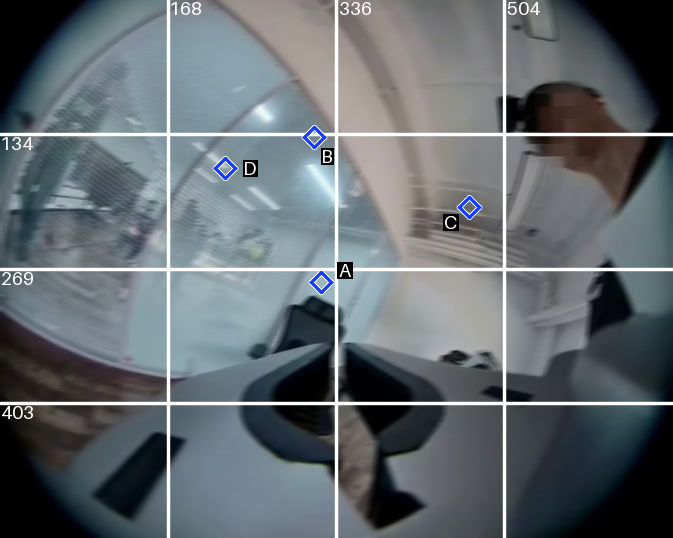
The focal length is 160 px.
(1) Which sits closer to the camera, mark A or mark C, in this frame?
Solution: mark A
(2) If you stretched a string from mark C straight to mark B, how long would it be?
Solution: 8.4 feet
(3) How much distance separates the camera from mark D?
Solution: 2.2 feet
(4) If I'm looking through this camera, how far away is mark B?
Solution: 3.3 feet
